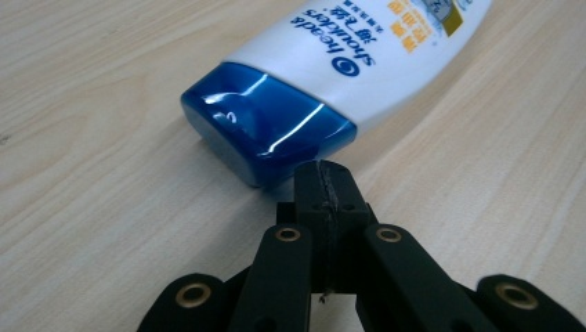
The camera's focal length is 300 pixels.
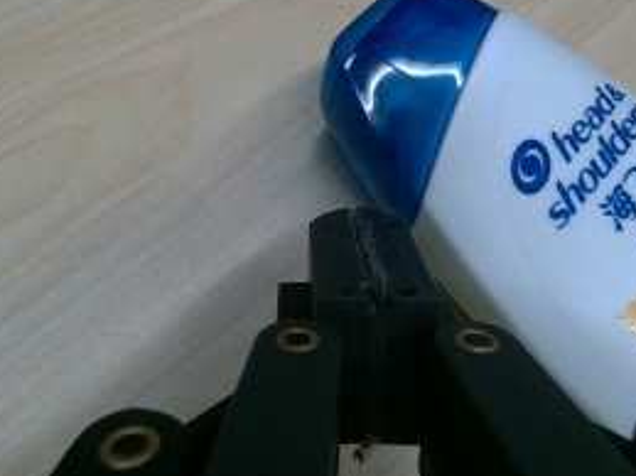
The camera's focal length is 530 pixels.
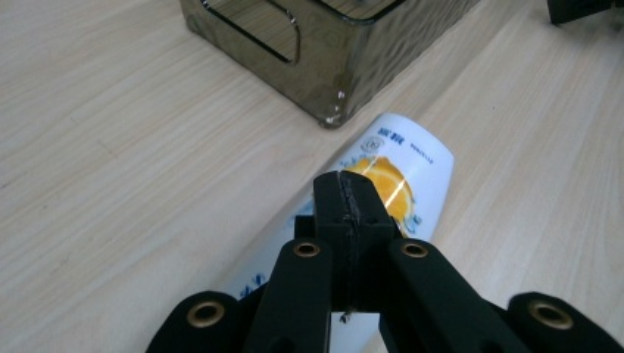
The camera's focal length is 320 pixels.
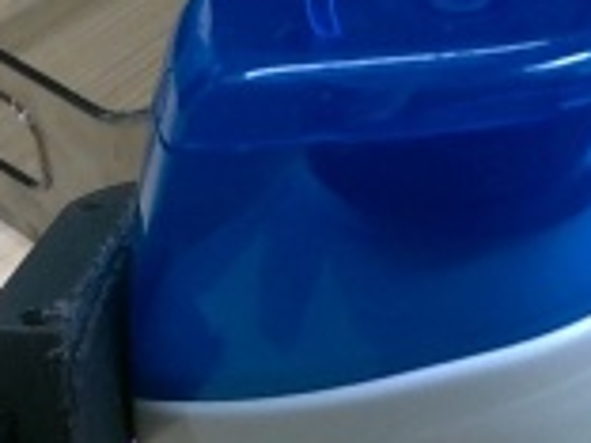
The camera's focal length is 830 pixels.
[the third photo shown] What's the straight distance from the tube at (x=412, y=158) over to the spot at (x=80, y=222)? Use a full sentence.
The direct distance between the tube at (x=412, y=158) and the spot at (x=80, y=222) works out to 7 inches.
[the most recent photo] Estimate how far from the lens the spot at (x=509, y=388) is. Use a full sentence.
The depth of the spot at (x=509, y=388) is 3 inches.
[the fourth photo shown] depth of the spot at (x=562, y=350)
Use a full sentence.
The scene depth at the spot at (x=562, y=350) is 3 inches.
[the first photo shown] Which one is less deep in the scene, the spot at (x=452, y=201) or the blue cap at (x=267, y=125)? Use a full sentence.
Between the spot at (x=452, y=201) and the blue cap at (x=267, y=125), the one that comes first in depth is the blue cap at (x=267, y=125).
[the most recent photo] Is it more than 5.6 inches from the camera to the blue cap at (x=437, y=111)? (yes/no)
no
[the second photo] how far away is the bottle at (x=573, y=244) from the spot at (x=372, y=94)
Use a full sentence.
The spot at (x=372, y=94) and the bottle at (x=573, y=244) sit about 2 inches from each other.
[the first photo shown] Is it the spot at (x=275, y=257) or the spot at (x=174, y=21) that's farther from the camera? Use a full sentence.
Of the pair the spot at (x=275, y=257) and the spot at (x=174, y=21), the one farther out is the spot at (x=174, y=21).
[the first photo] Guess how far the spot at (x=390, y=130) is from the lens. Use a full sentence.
The spot at (x=390, y=130) is at a depth of 5 inches.
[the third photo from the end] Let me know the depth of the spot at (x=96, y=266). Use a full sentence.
The estimated depth of the spot at (x=96, y=266) from the camera is 5 inches.
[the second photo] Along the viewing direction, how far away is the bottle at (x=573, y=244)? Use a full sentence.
The range from the camera to the bottle at (x=573, y=244) is 4 inches.
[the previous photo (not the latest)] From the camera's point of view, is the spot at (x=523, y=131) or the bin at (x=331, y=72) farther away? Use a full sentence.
When the bin at (x=331, y=72) and the spot at (x=523, y=131) are compared by camera distance, the farther is the spot at (x=523, y=131).
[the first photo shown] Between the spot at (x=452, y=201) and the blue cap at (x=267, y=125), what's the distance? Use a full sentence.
The direct distance between the spot at (x=452, y=201) and the blue cap at (x=267, y=125) works out to 3 inches.
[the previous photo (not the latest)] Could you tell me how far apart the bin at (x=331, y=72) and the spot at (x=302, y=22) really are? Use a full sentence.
The bin at (x=331, y=72) and the spot at (x=302, y=22) sit about 1 inch from each other.
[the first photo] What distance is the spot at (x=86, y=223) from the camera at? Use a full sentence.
Looking through the camera, the spot at (x=86, y=223) is about 4 inches away.
